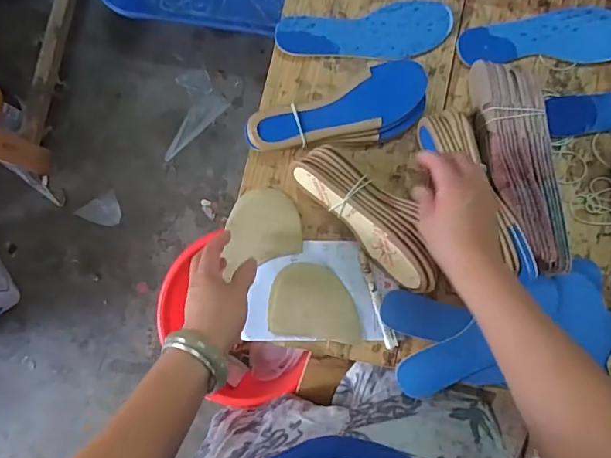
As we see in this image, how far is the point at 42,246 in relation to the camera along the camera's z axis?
1.354 m

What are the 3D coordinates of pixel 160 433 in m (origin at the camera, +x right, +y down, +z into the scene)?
(-0.115, 0.163, 0.385)

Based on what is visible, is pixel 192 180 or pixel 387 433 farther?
pixel 192 180

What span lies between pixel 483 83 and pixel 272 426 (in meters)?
0.553

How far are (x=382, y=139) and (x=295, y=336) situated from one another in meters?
0.280

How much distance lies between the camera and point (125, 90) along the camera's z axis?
133.1cm

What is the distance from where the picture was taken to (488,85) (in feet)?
1.898

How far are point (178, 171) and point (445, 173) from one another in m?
1.053

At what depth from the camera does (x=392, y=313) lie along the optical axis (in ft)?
1.993

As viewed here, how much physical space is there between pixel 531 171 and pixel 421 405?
31.7cm

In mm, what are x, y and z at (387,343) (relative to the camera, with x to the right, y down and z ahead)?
(105, 145, 603)

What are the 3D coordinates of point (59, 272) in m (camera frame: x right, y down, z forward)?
(-0.690, 0.122, 1.354)

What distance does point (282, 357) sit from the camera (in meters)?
1.058

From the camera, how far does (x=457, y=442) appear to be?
53.4 centimetres

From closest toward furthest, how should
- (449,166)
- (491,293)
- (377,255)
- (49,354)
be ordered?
1. (491,293)
2. (449,166)
3. (377,255)
4. (49,354)

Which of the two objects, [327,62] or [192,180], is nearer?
[327,62]

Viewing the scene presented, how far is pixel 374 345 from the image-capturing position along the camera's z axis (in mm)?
609

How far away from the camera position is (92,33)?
1.406 m

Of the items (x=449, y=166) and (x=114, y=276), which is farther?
(x=114, y=276)

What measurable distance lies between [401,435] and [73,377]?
1.077 m

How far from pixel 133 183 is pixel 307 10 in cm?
87.1

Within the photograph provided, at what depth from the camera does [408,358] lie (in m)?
0.606

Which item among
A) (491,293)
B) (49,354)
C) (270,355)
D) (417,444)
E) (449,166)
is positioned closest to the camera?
(491,293)
